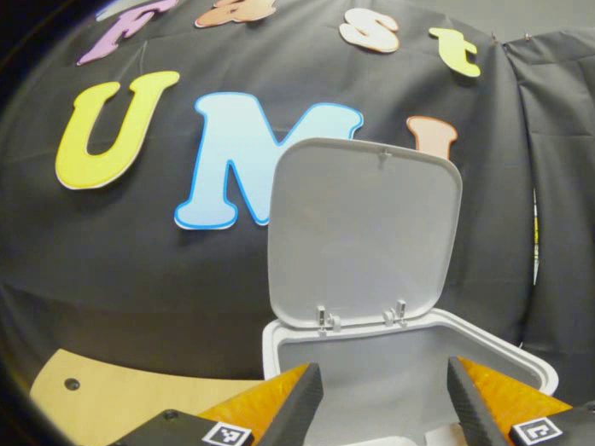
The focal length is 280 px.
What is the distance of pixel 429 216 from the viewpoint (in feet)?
0.94

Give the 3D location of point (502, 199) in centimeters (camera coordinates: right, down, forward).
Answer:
(58.3, -9.2, 62.8)

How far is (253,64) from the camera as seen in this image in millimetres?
588

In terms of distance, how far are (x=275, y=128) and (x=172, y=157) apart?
0.24 meters

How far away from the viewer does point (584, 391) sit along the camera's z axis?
0.28 m

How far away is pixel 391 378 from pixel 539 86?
1205 millimetres

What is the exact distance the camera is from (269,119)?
0.60m

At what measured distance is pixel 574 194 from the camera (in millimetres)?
502

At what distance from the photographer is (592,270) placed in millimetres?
408

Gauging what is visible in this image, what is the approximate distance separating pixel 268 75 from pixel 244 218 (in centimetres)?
40.8

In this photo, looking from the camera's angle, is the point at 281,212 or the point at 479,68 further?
the point at 479,68

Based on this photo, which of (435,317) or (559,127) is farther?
(559,127)

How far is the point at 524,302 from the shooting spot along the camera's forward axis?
2.091 feet

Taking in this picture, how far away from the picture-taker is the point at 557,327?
474 mm

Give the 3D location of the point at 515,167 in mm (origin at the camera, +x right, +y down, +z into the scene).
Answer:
(645, -218, 626)

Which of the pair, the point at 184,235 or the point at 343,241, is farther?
the point at 184,235

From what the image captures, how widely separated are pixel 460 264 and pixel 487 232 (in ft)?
0.44

